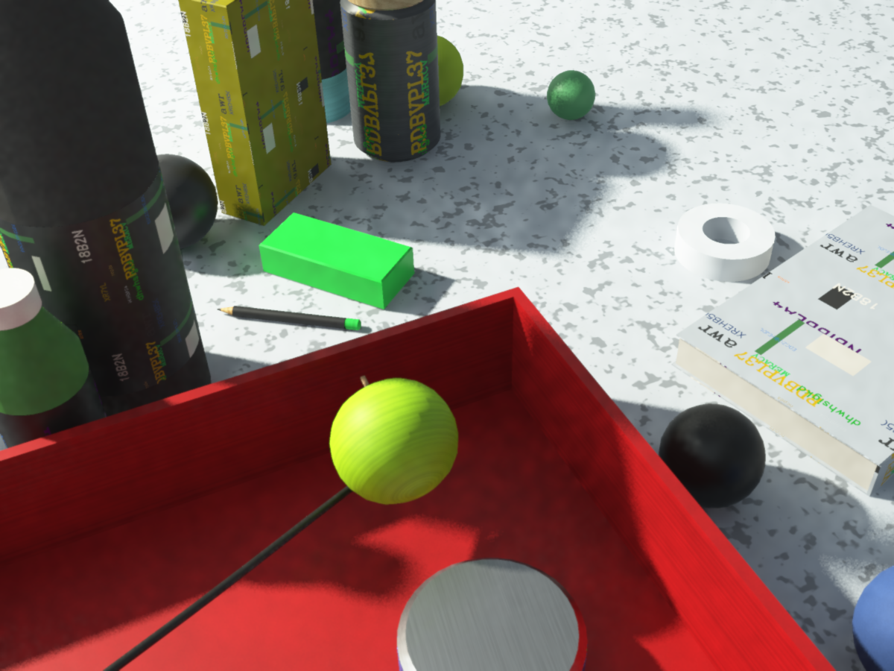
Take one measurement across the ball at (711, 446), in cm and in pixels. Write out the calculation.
Physical size ~ 5.3 cm
Edges: (682, 411), (750, 493)
Apparent size = sqrt((750 - 682)**2 + (493 - 411)**2) = 107 px
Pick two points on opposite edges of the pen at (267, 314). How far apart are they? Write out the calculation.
Physical size ~ 9.8 cm
Edges: (217, 309), (360, 325)
Apparent size = sqrt((360 - 217)**2 + (325 - 309)**2) = 144 px
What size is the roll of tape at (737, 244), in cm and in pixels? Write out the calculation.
Physical size ~ 6.3 cm
Edges: (677, 233), (771, 251)
Apparent size = sqrt((771 - 677)**2 + (251 - 233)**2) = 96 px
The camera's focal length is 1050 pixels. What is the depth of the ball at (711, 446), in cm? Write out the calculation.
Depth = focal length * physical size / apparent size = 1050 * 5.3 / 107 = 52.0 cm
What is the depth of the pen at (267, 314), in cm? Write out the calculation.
Depth = focal length * physical size / apparent size = 1050 * 9.8 / 144 = 71.5 cm
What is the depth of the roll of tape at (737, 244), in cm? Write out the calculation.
Depth = focal length * physical size / apparent size = 1050 * 6.3 / 96 = 68.9 cm
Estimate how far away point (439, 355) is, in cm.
58.4
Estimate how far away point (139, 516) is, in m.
0.560
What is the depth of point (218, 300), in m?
0.703
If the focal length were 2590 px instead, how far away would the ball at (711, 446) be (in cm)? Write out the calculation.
Depth = focal length * physical size / apparent size = 2590 * 5.3 / 107 = 128.3 cm
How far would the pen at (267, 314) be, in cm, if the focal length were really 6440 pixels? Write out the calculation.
Depth = focal length * physical size / apparent size = 6440 * 9.8 / 144 = 438.3 cm
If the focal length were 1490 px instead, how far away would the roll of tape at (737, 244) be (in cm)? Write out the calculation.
Depth = focal length * physical size / apparent size = 1490 * 6.3 / 96 = 97.8 cm
